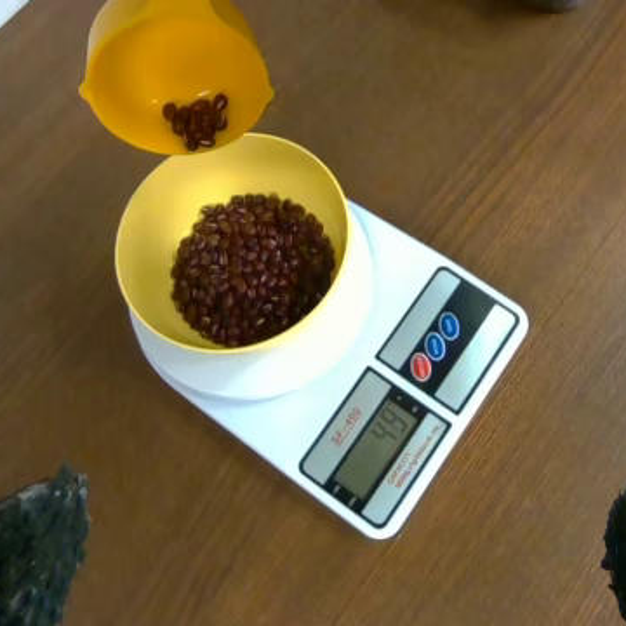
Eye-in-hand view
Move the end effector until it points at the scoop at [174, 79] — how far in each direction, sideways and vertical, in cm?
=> 6 centimeters to the left, 6 centimeters up
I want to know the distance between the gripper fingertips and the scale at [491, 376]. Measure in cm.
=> approx. 23 centimeters
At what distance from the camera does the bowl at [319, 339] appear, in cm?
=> approx. 30 centimeters
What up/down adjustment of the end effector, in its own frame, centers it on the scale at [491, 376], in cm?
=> 10 centimeters down
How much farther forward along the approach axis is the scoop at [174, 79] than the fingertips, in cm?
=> approx. 15 centimeters
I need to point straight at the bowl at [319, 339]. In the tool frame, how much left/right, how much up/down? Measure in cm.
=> 2 centimeters to the left, 7 centimeters down
